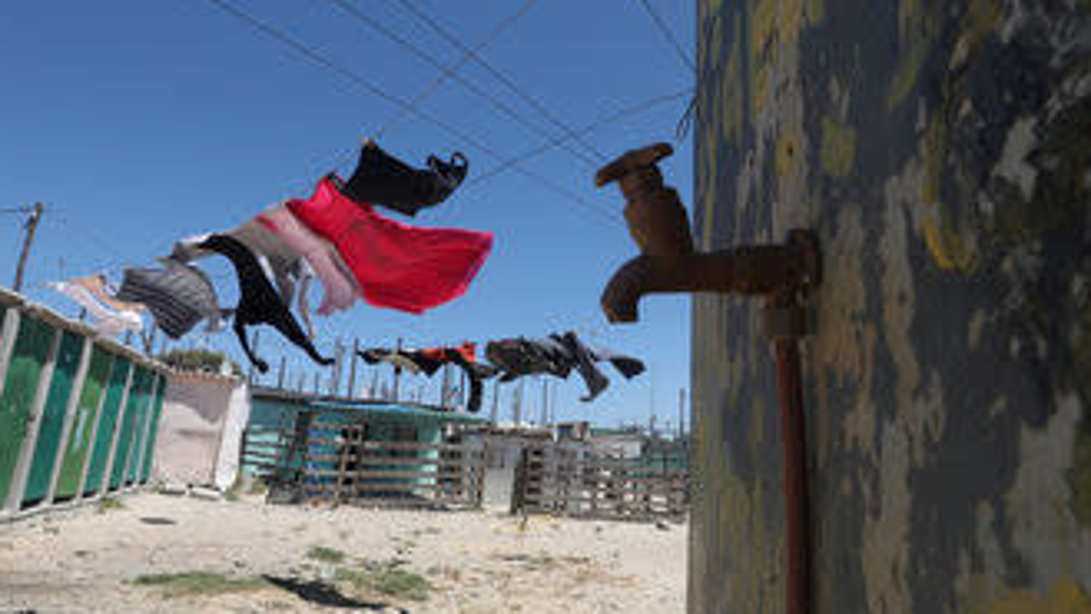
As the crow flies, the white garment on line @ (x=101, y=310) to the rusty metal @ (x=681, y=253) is 353.6cm.
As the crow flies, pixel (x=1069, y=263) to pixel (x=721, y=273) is 18.2cm.
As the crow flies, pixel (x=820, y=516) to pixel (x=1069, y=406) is 15.2cm.
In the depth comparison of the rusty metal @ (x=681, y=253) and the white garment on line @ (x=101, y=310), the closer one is the rusty metal.
